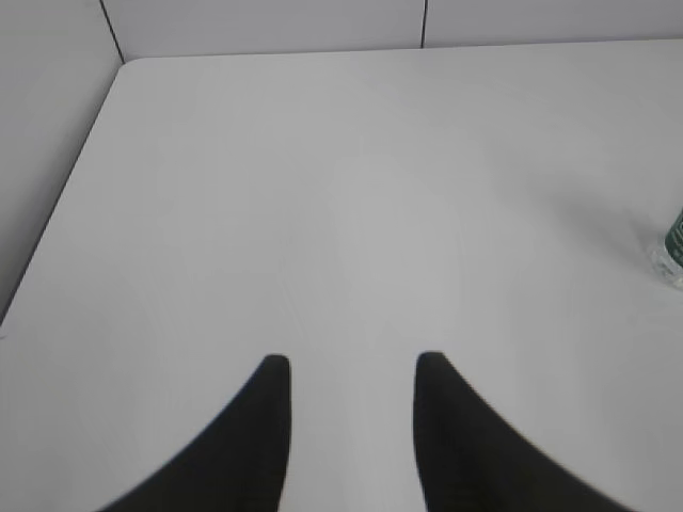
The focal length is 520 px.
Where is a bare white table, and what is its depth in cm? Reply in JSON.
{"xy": [321, 213], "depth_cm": 50.0}
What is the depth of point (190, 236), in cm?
48.8
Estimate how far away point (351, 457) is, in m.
0.346
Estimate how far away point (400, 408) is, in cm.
36.6
